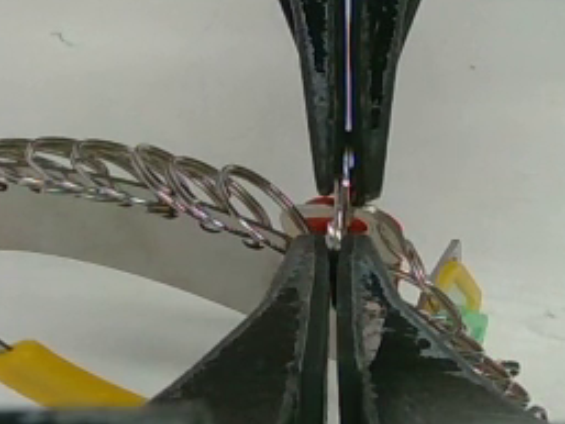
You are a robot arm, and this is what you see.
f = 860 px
* **lens-to-surface at 135,34 distance (meters):** 0.417
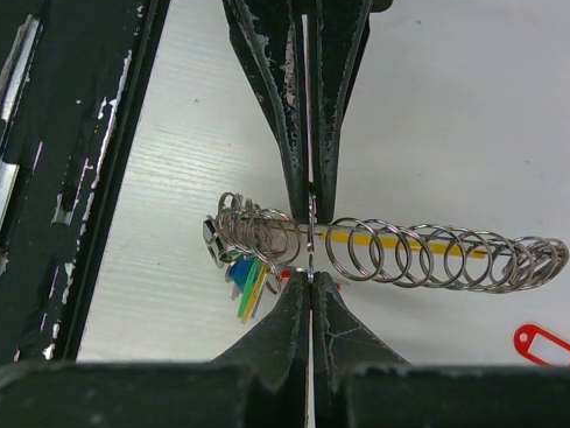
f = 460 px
* **lens-to-surface at 553,186 distance (meters):** 0.307
